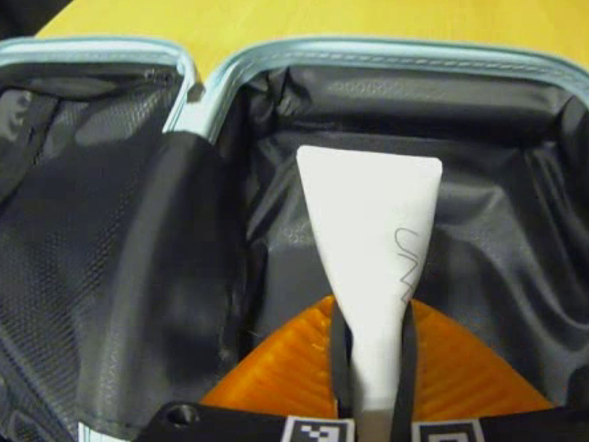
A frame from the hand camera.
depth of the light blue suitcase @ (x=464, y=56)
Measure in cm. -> ~19.7 centimetres.
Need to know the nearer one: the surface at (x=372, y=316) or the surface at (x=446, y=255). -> The surface at (x=372, y=316).
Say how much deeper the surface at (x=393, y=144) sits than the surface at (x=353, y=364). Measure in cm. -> ~12.0 centimetres.
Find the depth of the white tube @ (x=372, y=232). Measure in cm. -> ~13.7 centimetres.
